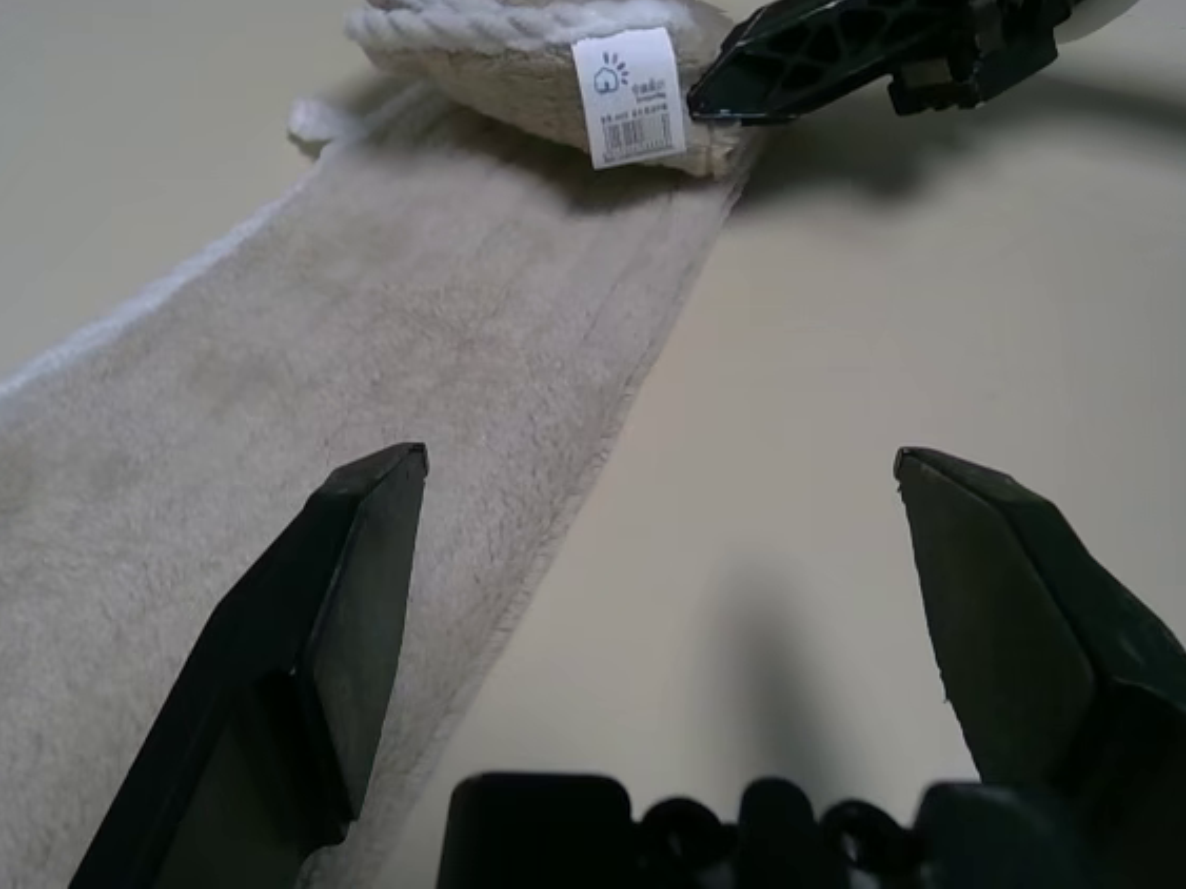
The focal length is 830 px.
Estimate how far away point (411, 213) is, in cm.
25.2
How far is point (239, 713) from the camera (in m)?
0.070
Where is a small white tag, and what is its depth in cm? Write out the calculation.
Location: (626, 95)
Edges: (620, 33), (644, 163)
Apparent size = sqrt((644 - 620)^2 + (163 - 33)^2) = 132 px
Real size ≈ 3.6 cm
Distance from the camera = focal length * real size / apparent size = 830 * 3.6 / 132 = 22.6 cm
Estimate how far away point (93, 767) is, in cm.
14.2
